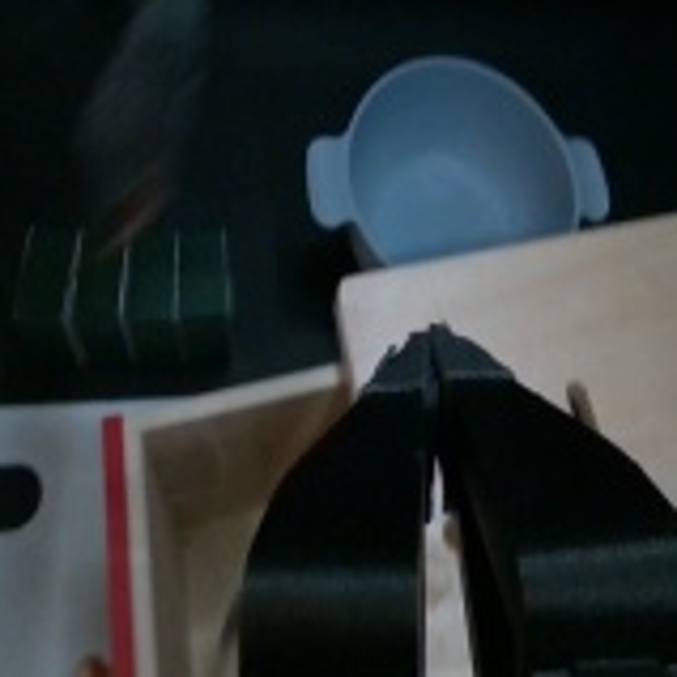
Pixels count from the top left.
The photo places the point at x=389, y=461 at a depth of 9.1 centimeters.
The photo places the pale wooden box seen at x=227, y=479 at a depth of 26.9 centimeters.
The photo places the point at x=14, y=372 at a depth of 32.0 centimeters.
